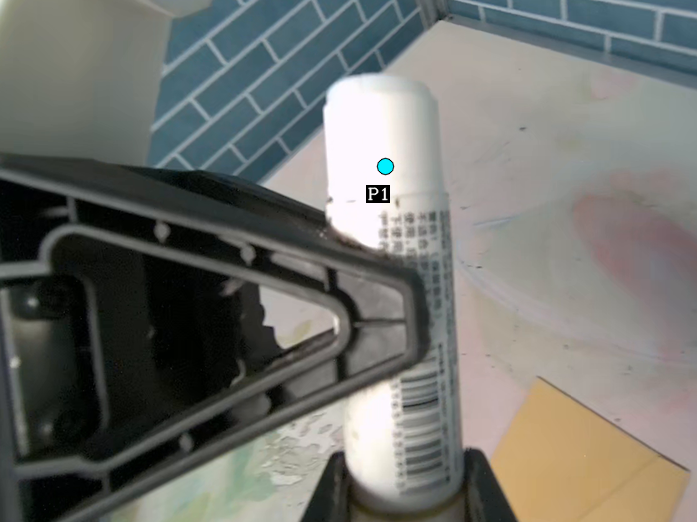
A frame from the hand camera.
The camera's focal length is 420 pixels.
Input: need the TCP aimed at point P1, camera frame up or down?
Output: Up in the wrist-cam view.
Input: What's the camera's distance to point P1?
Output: I'd say 0.077 metres.
